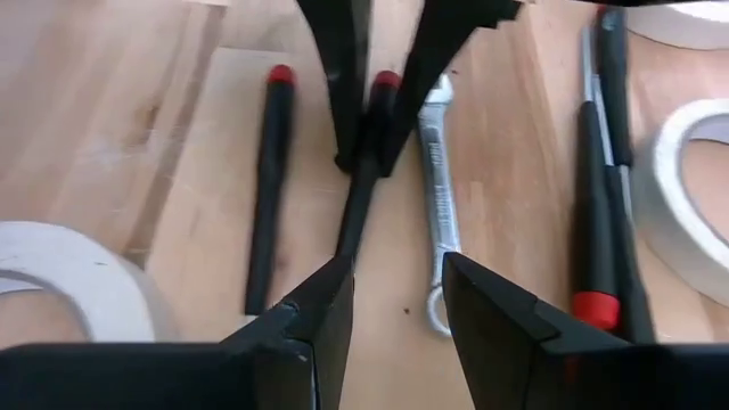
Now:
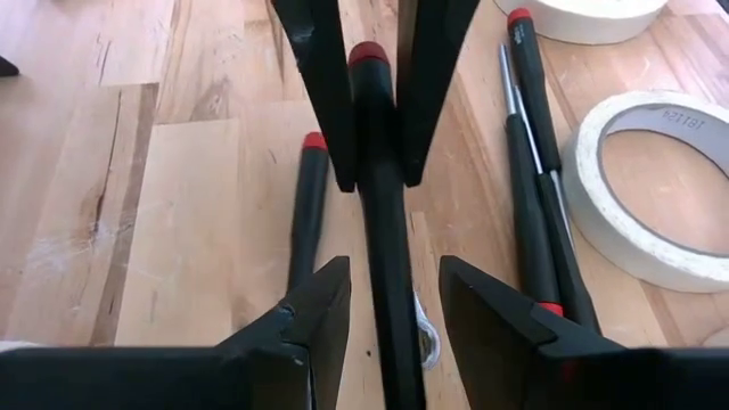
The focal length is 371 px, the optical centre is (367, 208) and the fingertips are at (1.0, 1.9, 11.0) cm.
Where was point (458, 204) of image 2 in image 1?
[518, 182]
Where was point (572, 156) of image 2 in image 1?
[648, 152]
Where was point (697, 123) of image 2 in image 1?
out of view
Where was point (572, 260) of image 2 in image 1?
[632, 256]
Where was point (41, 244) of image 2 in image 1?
[92, 141]
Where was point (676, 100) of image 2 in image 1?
out of view
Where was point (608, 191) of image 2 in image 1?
[684, 195]
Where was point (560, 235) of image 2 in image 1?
[624, 230]
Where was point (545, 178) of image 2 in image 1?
[614, 170]
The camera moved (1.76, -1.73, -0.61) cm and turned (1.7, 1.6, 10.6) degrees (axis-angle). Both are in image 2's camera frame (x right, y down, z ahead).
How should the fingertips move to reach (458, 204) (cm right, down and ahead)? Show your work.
Match in image 1: (518, 182)
Lens distortion: small
Without the rotation = (518, 182) rotated by (-1.7, -1.6, -10.6) degrees = (500, 167)
Disparity in x = 500 - 458 = 42 px
Pixels from centre = 500 - 367 = 133 px
Depth = (focal length * move right - pixels from centre * move ahead) / disparity = (371 * 1.76 - 133 * (-0.61)) / 42 = (652.96 - (-81.13)) / 42 = 734.09 / 42 = 17.5 cm
Right of the camera = (x - centre x) * depth / focal length = (458 - 367) * 17.5 / 371 = 4.3 cm
Down from the camera = (y - centre y) * depth / focal length = (204 - 208) * 17.5 / 371 = -0.2 cm
Offset = (right, down, depth) - fingertips = (4.3, -0.2, 17.5) - (1.0, 1.9, 11.0) = (3.3, -2.1, 6.5) cm
Would closing now pinch that exact spot? no
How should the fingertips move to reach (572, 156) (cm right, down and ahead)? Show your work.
Match in image 1: (648, 152)
Lens distortion: small
Without the rotation = (648, 152) rotated by (-1.7, -1.6, -10.6) degrees = (617, 116)
Disparity in x = 617 - 572 = 45 px
Pixels from centre = 617 - 367 = 250 px
Depth = (focal length * move right - pixels from centre * move ahead) / disparity = (371 * 1.76 - 250 * (-0.61)) / 45 = (652.96 - (-152.5)) / 45 = 805.46 / 45 = 17.9 cm
Right of the camera = (x - centre x) * depth / focal length = (572 - 367) * 17.9 / 371 = 9.9 cm
Down from the camera = (y - centre y) * depth / focal length = (156 - 208) * 17.9 / 371 = -2.5 cm
Offset = (right, down, depth) - fingertips = (9.9, -2.5, 17.9) - (1.0, 1.9, 11.0) = (8.9, -4.4, 6.9) cm
Would closing now pinch that exact spot? no
